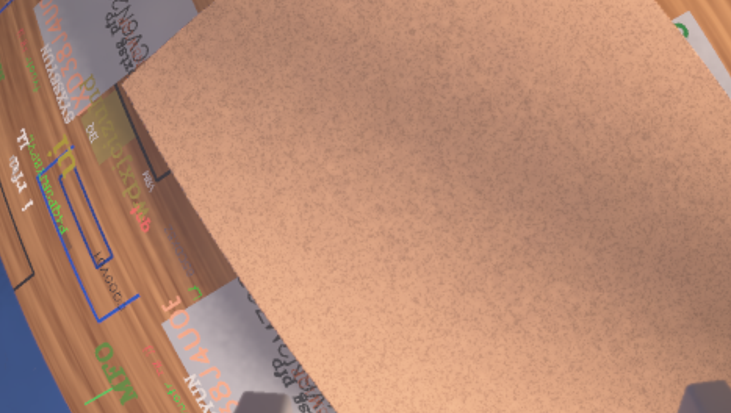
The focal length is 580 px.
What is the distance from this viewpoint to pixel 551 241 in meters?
0.17

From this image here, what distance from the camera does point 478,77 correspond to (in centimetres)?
17.5

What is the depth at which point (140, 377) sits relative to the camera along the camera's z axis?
0.26 metres

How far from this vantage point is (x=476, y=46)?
0.575ft

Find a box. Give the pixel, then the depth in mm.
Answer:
(486,194), 175 mm

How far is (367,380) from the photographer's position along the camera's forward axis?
182 mm

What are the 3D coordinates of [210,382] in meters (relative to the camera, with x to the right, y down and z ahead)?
(-0.073, 0.081, 0.256)

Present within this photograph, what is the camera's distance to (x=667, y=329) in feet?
0.53

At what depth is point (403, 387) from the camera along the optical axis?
180 millimetres

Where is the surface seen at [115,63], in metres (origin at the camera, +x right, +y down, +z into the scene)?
(-0.126, -0.070, 0.267)

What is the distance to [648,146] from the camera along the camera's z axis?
0.539ft
